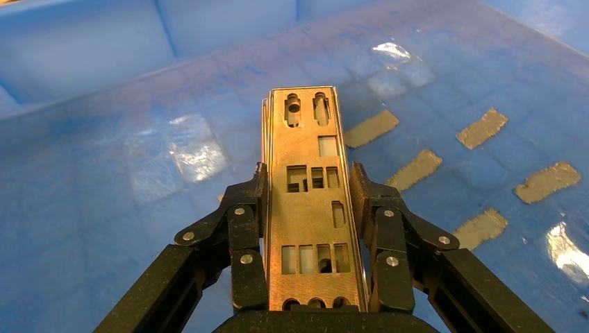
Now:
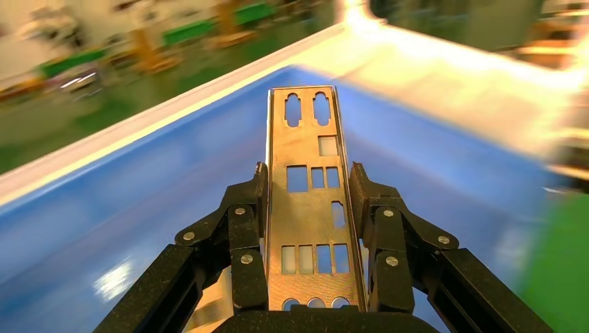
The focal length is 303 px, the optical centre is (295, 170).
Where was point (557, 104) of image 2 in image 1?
out of view
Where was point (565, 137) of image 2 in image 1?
out of view
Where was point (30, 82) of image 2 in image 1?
out of view
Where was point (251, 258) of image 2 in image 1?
on the gripper
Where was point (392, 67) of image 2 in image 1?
out of view
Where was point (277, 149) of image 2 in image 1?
moved
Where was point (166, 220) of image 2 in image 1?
[258, 77]
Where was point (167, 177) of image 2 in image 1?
[266, 29]
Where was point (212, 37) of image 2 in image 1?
out of view
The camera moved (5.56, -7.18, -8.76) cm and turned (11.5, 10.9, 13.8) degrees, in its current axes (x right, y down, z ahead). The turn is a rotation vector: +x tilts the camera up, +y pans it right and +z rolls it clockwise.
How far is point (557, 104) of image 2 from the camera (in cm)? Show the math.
In image 1: out of view, so can't triangulate
Depth by eye ≈ 47.4 cm
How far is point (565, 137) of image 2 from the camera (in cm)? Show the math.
In image 1: out of view, so can't triangulate
Depth by eye ≈ 42.1 cm
